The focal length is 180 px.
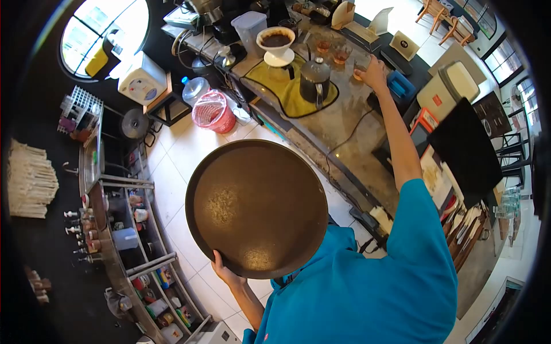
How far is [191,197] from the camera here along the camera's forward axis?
16.06 inches

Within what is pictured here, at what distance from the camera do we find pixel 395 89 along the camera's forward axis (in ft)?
1.51

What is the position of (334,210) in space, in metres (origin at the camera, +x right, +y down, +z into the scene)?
(0.474, 0.293, 1.380)

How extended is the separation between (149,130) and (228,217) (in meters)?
2.12

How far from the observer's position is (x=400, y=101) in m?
0.45

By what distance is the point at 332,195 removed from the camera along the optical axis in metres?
1.48

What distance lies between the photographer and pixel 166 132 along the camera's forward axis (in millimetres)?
1714

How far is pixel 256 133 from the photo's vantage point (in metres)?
1.51

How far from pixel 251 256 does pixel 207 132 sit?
1.65 meters

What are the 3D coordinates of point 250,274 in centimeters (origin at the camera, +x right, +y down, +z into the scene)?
(-7.0, 26.6, 41.0)

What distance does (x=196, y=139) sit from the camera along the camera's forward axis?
1.71 m

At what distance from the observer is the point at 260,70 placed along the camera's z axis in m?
0.60

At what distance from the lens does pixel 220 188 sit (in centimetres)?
41.5

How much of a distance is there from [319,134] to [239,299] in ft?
1.81

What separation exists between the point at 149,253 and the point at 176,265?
13.16 inches

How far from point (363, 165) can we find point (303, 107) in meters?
0.28

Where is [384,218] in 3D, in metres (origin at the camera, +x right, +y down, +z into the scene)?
(0.363, 0.149, 0.505)

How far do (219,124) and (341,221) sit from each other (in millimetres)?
1275
